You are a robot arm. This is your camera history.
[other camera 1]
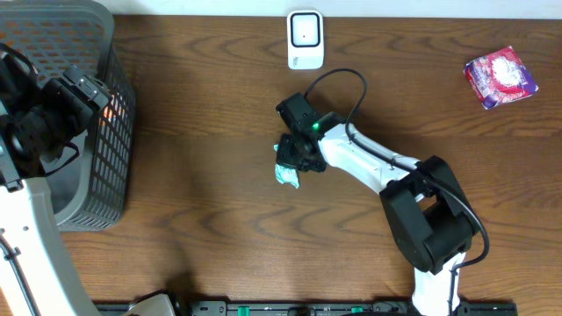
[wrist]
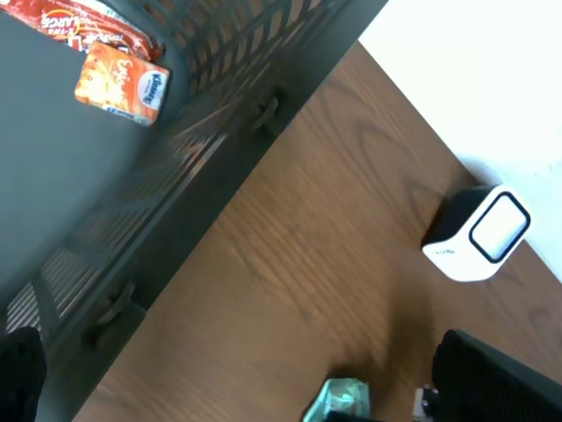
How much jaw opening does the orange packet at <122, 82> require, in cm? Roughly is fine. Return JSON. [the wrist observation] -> {"value_cm": 7}
